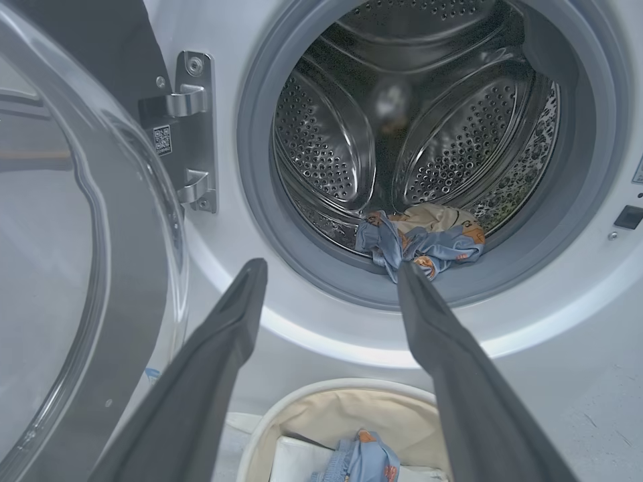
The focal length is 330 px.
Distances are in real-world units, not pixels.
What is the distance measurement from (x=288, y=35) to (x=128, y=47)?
10.8 centimetres

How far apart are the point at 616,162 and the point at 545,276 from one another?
132 millimetres

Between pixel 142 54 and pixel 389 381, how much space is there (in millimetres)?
424

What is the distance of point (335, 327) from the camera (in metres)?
0.42

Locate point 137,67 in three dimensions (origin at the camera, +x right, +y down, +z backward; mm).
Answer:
(-115, -109, -208)

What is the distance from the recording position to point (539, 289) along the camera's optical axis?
0.35m

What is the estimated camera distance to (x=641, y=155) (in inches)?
10.05

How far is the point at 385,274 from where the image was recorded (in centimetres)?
42.2

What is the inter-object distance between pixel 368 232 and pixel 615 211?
10.24 inches

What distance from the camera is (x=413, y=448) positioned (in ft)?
1.49

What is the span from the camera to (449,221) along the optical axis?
0.45m

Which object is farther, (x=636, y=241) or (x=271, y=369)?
(x=271, y=369)

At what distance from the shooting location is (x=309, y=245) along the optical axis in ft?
1.30

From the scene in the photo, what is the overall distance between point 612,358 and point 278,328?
40.6cm

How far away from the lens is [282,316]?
41.7 centimetres

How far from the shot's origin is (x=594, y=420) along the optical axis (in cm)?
63.0

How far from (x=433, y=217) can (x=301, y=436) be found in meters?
0.35

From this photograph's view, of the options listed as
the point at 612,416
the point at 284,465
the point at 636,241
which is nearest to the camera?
the point at 636,241

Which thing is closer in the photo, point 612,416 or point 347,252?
point 347,252

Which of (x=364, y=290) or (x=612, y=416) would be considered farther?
(x=612, y=416)

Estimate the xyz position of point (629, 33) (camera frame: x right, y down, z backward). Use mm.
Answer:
(220, -149, -209)

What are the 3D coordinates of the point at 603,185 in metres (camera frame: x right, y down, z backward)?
(0.249, -0.049, -0.272)

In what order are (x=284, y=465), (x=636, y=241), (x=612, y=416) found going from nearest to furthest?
(x=636, y=241)
(x=284, y=465)
(x=612, y=416)
